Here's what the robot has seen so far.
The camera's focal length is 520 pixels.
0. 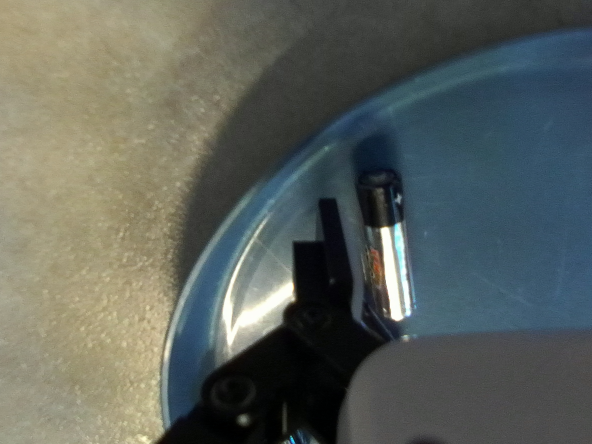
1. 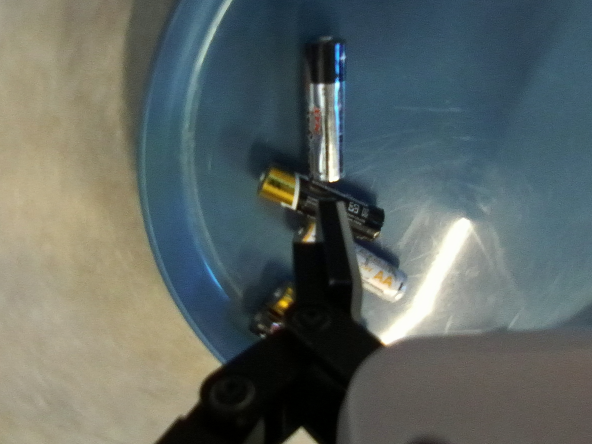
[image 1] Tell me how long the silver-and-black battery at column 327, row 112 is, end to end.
Around 5.1cm.
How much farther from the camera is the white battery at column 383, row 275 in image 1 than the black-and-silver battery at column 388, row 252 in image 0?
4.3cm.
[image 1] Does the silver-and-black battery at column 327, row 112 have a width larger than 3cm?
No.
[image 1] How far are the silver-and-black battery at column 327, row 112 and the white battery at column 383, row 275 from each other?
Around 7.2cm.
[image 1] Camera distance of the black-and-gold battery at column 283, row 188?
Around 19.2cm.
